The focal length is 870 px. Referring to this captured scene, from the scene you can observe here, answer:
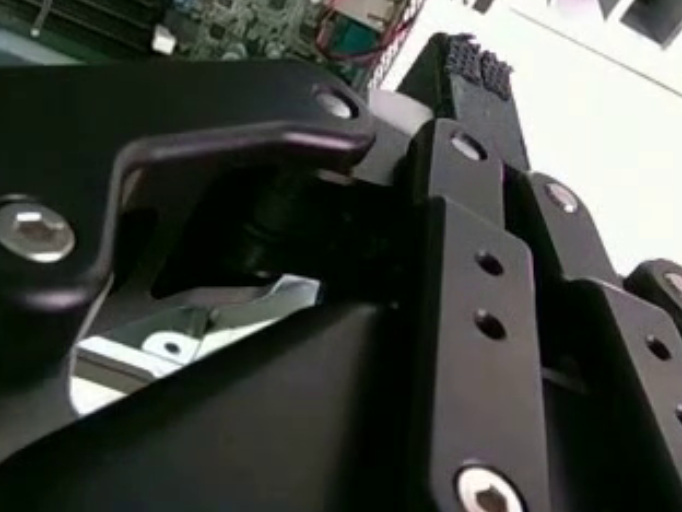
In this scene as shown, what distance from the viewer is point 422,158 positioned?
120 millimetres

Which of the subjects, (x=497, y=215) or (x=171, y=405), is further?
(x=497, y=215)

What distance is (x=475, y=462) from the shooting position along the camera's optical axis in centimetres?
7.2

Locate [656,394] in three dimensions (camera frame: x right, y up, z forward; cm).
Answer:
(3.4, -1.5, 9.3)

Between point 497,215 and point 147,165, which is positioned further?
point 497,215

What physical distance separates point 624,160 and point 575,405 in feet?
1.07

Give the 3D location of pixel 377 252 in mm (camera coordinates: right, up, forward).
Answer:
(5, 0, 115)

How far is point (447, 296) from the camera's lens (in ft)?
0.29

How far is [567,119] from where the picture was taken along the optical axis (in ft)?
1.28

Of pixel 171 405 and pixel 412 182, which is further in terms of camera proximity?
pixel 412 182

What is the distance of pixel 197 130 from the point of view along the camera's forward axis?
0.10 metres

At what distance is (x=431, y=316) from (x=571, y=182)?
343 mm

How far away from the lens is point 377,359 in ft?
0.29

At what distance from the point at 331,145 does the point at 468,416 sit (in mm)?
48

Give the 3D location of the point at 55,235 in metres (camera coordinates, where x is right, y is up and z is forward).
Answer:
(-0.025, 0.002, 0.076)

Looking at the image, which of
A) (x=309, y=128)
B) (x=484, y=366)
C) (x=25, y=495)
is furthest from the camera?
(x=309, y=128)

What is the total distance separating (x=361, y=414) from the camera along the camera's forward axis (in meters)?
0.08

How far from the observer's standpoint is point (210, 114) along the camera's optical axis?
10.3 cm

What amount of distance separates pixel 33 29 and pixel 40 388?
323 millimetres

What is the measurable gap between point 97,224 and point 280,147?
0.03m

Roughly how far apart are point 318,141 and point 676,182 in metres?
0.34

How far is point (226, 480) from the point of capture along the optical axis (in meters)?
0.07

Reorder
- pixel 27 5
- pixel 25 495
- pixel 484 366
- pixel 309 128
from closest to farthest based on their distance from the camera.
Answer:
pixel 25 495 → pixel 484 366 → pixel 309 128 → pixel 27 5
